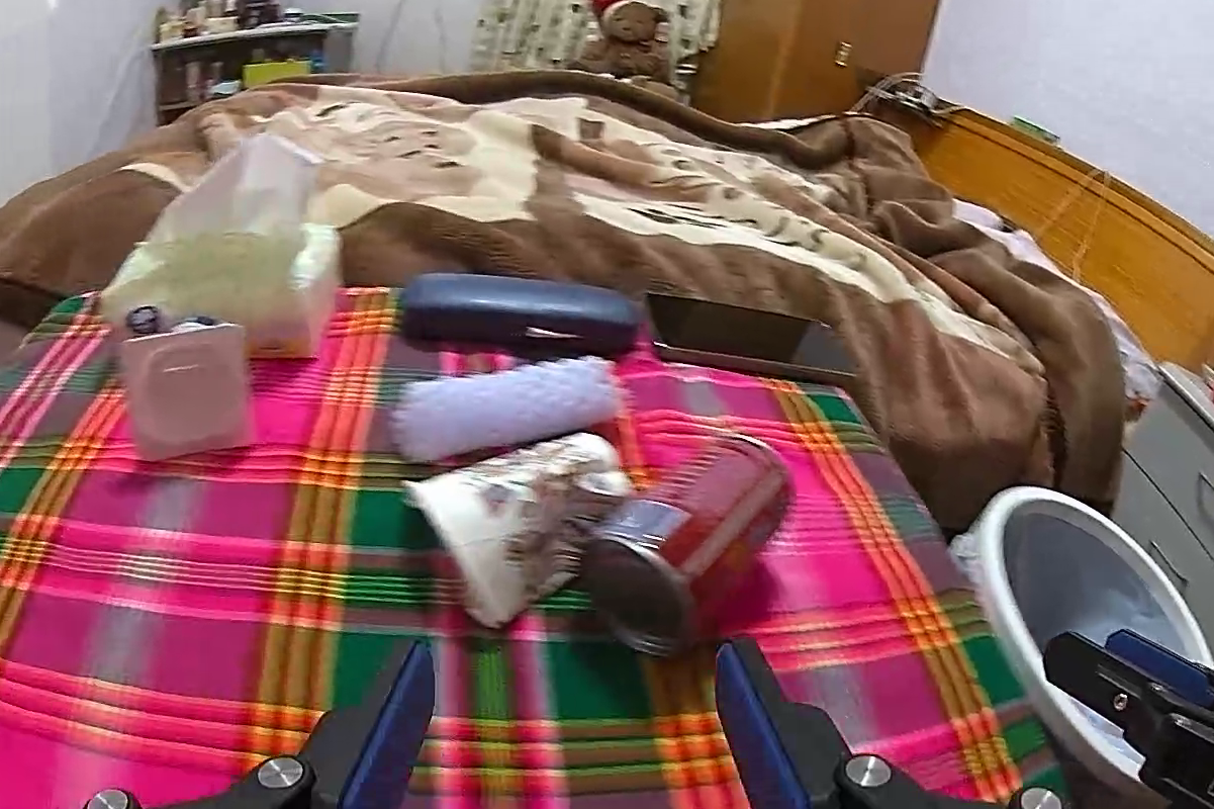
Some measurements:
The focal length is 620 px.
1. Does moving the tipped paper cup a short way to the left in the image take it farther from the tissue pack?
No.
2. Listing them left to right as the camera sees them, which should I name first, the tipped paper cup or the tissue pack?
The tissue pack.
3. Would the test x > width / 2 evaluate to true for the small pink box at (186, 391)?
No.
